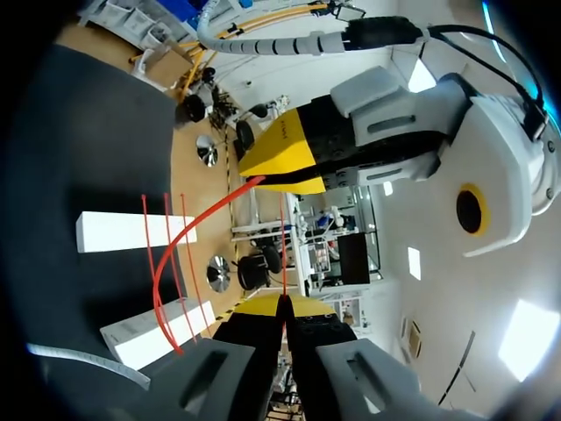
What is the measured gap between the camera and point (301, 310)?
0.079 meters

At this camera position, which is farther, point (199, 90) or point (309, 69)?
point (309, 69)

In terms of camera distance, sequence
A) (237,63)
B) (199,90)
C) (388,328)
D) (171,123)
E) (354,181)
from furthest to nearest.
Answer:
(388,328), (237,63), (199,90), (171,123), (354,181)

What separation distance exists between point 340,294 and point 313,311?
194.82 inches

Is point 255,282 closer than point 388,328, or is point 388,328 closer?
point 255,282

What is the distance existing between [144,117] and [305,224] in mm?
1695

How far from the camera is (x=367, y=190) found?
5865mm

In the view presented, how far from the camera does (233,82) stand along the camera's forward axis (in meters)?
2.088

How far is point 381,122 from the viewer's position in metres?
0.069

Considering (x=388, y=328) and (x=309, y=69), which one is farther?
(x=388, y=328)

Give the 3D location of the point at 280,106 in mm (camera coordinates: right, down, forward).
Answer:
(-54, -1333, 2013)

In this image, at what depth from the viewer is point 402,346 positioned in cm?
297.0

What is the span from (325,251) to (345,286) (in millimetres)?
3211

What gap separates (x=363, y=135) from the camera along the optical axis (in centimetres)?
7.4

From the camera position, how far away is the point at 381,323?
3.860 meters

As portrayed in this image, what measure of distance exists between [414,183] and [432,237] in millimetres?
996

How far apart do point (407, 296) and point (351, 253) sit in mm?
2786

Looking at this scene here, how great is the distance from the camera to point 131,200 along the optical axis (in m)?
0.330

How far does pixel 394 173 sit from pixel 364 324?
17.082 feet

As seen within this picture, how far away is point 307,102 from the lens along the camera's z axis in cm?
298.6

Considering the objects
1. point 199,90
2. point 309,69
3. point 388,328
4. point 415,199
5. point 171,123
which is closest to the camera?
point 171,123

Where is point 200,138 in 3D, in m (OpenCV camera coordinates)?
(-0.909, -0.816, 1.712)

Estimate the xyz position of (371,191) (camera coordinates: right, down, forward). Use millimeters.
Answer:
(2886, -766, 5717)
